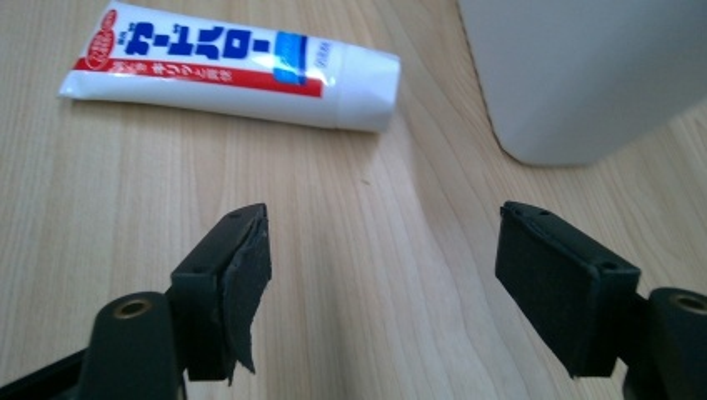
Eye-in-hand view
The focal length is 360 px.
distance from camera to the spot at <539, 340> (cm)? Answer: Roughly 16.4 cm.
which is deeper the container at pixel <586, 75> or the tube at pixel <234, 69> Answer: The tube.
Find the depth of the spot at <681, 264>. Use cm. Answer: Roughly 18.6 cm.
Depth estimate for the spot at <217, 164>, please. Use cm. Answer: Roughly 17.2 cm.
